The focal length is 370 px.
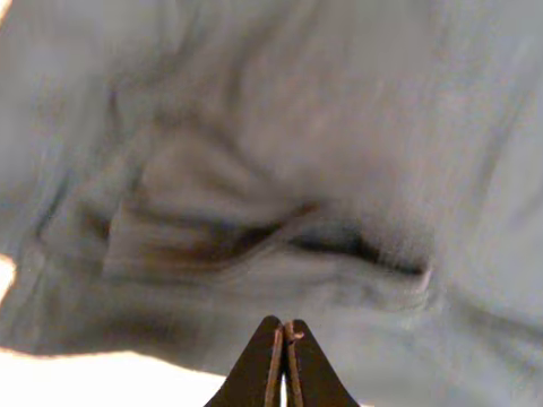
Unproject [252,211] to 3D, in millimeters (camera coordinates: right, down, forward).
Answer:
(-9, 4, 189)

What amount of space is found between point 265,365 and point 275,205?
4.94 inches

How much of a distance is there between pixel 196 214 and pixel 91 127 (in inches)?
2.57

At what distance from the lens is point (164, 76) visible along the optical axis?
0.582 ft

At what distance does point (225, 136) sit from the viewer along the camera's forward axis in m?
0.18

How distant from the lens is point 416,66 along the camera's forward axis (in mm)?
178

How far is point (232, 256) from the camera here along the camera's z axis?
19.2 cm

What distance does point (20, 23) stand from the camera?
172mm

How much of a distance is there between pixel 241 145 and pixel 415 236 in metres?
0.10

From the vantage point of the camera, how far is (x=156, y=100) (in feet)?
0.59

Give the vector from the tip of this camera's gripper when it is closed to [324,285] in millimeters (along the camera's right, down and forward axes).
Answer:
(26, 10, 102)

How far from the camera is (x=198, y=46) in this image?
17.5 centimetres

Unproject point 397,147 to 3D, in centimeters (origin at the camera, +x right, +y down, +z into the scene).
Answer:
(6.4, -2.9, 18.5)

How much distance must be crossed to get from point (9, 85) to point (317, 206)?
0.521ft

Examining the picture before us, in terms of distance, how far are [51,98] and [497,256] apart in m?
0.24

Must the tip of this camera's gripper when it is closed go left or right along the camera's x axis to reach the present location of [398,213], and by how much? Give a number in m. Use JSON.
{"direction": "right", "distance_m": 0.065}

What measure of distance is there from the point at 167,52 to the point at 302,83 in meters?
0.07

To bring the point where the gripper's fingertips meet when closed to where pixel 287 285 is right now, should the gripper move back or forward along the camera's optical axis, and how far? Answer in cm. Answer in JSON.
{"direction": "forward", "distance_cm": 10.1}

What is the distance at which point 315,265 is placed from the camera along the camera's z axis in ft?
0.64

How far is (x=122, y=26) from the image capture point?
173 mm

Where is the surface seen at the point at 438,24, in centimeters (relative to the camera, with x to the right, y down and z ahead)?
(8.1, -8.7, 17.4)

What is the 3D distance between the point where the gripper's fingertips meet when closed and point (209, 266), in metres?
0.10
